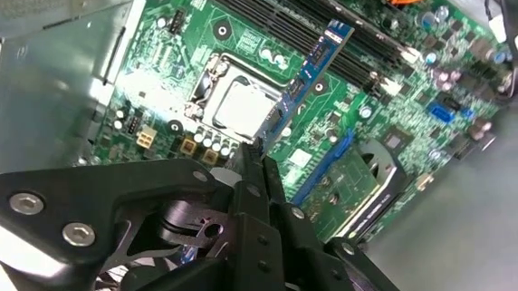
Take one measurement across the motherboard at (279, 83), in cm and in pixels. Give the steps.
True size ≈ 25.0 cm
Endpoints: (135, 34), (474, 150)
Size in the image = √((474 - 135)² + (150 - 34)²) = 358 px
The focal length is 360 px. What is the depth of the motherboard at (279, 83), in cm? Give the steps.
Depth = focal length × true size / size in the image = 360 × 25.0 / 358 = 25.1 cm
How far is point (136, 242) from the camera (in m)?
0.11
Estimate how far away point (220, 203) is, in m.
0.12
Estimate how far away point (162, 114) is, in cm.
26.1
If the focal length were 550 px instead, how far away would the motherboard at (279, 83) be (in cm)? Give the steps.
Depth = focal length × true size / size in the image = 550 × 25.0 / 358 = 38.4 cm
